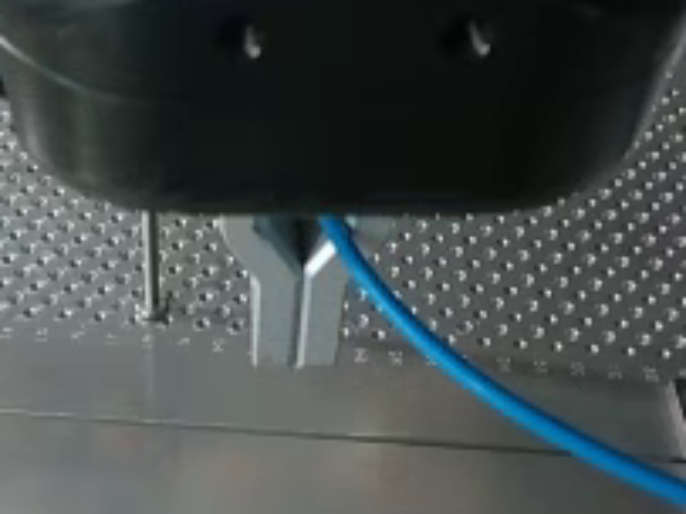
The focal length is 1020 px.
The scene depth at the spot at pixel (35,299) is 57.9 centimetres.
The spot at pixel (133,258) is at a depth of 60.9 centimetres.
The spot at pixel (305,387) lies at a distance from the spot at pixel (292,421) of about 2.4 centimetres.
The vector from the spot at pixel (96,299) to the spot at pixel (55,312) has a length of 2.5 centimetres.
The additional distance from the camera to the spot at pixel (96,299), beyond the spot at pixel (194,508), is 8.5 centimetres.
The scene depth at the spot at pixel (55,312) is 57.3 centimetres.
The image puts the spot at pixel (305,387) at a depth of 56.0 centimetres.
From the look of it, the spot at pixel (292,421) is 54.4 centimetres from the camera.
